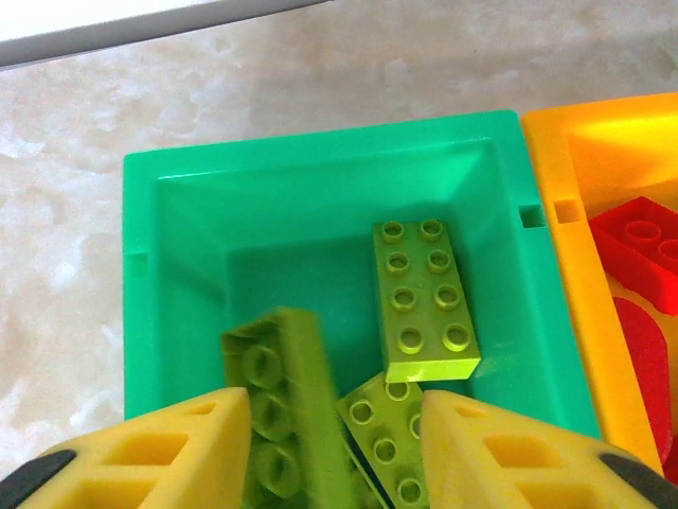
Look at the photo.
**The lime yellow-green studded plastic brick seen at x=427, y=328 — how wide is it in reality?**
Close to 0.032 m.

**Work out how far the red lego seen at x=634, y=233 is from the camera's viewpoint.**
I'd say 0.181 m.

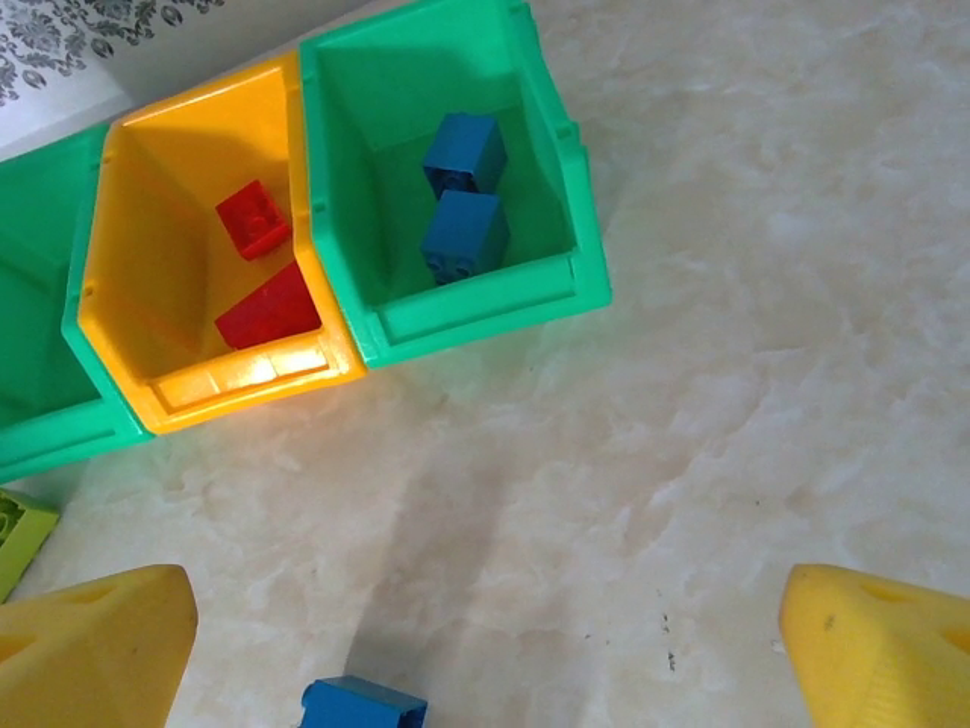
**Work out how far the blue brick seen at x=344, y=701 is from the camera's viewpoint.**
I'd say 0.227 m.

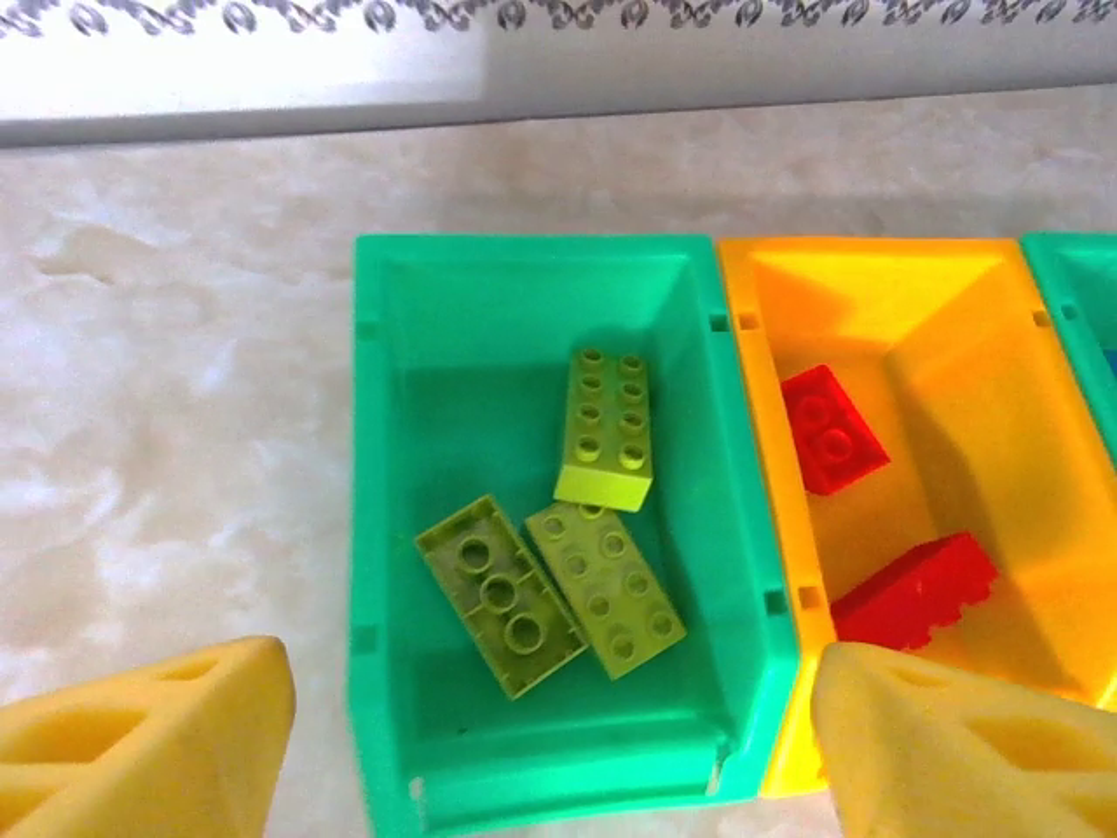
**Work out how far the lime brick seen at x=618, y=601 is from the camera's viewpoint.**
I'd say 0.242 m.

